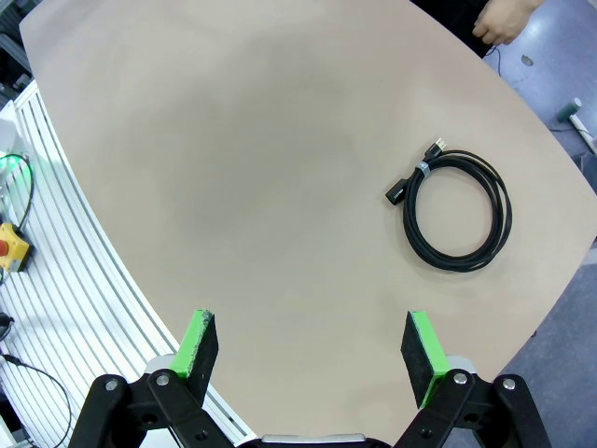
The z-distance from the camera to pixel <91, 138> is 44 cm.
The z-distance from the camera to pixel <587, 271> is 121 cm.
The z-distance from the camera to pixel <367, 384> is 36 cm.
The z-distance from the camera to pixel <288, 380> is 37 cm.
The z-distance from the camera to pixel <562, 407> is 110 cm.
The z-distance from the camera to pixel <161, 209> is 41 cm.
